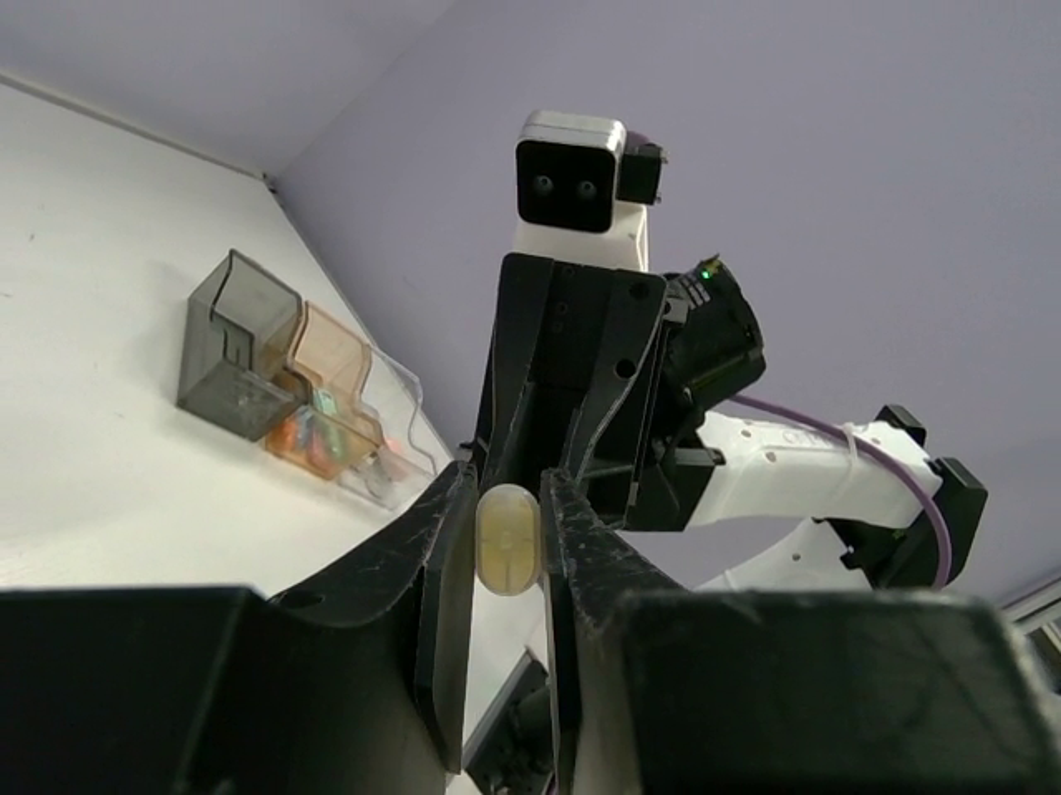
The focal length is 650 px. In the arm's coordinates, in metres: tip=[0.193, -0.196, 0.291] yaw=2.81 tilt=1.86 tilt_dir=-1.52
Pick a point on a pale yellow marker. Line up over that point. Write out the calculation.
Pale yellow marker: pixel (506, 514)
Going straight down, the gripper lands: below the image
Gap right in the image ≈ 0.004 m
Gap up in the image ≈ -0.005 m, ignoring height (the point only appears above the landing spot because of the viewpoint)
Image right, in the arm's axes = (cos(yaw), sin(yaw)) = (cos(2.81), sin(2.81)) = (-0.946, 0.326)
Image up, in the arm's axes = (-sin(yaw), cos(yaw)) = (-0.326, -0.946)
Move = gap right × image right + gap up × image up = 0.004 × (-0.946, 0.326) + (-0.005) × (-0.326, -0.946) = (-0.002, 0.006) m
New position = tip + move = (0.193, -0.196) + (-0.002, 0.006) = (0.191, -0.190) m
Distance to move = √((-0.002)² + 0.006²) = 0.006 m
Lined up already (within 0.02 m)? 0.006 < 0.02, so yes
